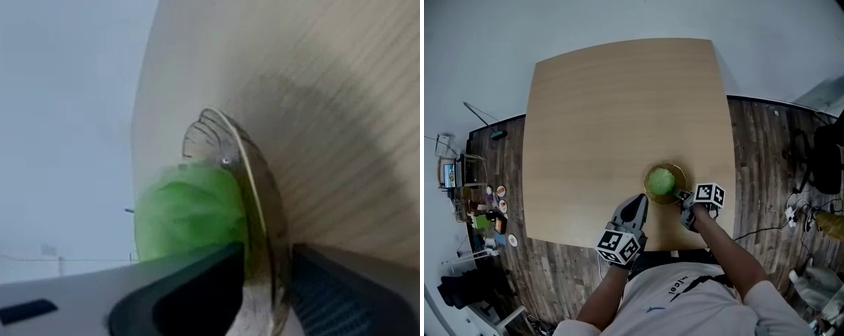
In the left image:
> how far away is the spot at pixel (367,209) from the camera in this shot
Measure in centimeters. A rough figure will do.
7cm
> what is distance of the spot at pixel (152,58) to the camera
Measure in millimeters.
518mm
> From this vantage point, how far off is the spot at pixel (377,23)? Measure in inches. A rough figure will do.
2in
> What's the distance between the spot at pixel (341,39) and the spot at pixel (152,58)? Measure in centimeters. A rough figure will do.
54cm
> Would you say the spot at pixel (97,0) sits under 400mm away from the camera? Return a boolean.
false
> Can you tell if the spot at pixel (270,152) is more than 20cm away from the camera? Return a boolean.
false
